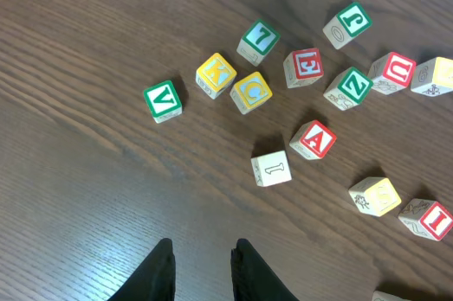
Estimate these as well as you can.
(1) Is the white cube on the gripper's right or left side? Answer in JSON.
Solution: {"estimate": "right"}
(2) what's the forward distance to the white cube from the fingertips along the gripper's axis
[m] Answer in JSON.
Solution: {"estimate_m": 0.172}
